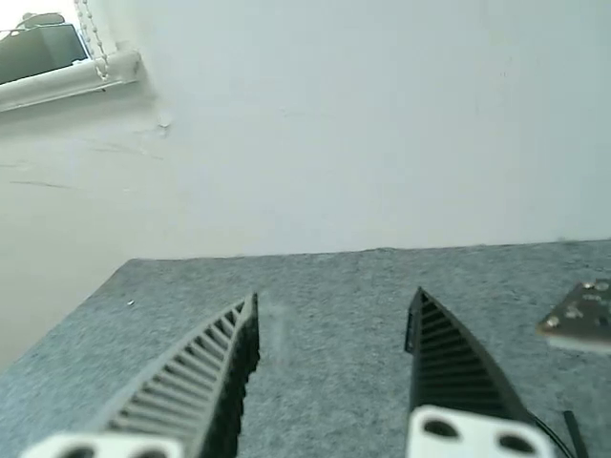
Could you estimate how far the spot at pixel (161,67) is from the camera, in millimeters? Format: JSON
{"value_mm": 484}
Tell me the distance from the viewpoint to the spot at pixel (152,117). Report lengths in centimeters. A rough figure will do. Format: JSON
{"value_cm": 52}
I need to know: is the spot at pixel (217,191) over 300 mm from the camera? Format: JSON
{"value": true}
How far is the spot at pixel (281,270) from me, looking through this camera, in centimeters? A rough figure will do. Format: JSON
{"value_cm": 54}
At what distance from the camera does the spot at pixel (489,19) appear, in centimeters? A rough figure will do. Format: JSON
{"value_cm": 36}
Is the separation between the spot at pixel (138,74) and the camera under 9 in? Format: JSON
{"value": false}
